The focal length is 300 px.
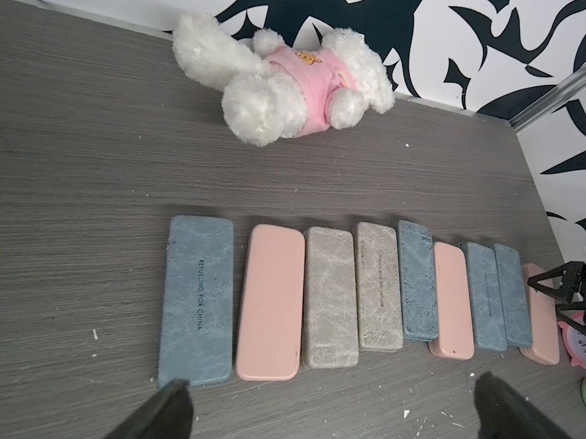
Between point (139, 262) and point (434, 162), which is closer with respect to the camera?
point (139, 262)

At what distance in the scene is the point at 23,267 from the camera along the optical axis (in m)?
0.32

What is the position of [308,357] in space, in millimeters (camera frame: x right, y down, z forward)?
(19, 144, 333)

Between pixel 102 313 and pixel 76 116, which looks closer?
pixel 102 313

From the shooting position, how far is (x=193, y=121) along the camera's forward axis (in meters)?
0.43

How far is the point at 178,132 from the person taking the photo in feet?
1.38

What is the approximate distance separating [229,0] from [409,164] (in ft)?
1.24

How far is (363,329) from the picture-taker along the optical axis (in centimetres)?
36.3

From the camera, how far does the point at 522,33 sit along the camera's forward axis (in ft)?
1.78

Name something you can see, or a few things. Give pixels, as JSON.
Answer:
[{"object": "pink glasses case", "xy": [542, 323]}]

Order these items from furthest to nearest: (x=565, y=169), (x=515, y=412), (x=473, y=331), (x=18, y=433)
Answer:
(x=565, y=169) → (x=473, y=331) → (x=18, y=433) → (x=515, y=412)

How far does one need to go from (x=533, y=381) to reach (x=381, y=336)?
0.33 metres

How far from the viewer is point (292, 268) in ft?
1.20

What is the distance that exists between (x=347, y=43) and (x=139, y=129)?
0.995ft

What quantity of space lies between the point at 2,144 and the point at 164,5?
10.36 inches

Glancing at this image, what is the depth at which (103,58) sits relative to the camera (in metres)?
0.43

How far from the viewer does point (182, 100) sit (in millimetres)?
440

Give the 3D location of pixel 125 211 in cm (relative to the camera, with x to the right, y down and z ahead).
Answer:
(-18.3, -0.8, 36.3)
